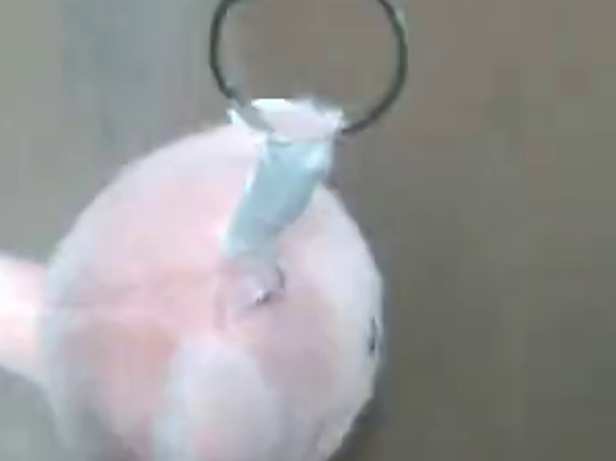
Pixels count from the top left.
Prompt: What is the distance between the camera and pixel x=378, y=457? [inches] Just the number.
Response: 14.0

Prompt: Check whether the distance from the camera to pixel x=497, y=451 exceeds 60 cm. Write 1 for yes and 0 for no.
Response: 0

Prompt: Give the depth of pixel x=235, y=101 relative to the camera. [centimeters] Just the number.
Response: 36.4

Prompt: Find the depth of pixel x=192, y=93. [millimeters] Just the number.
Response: 377

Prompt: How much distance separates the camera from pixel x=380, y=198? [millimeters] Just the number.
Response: 378

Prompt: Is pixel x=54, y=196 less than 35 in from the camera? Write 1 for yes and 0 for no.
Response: 1

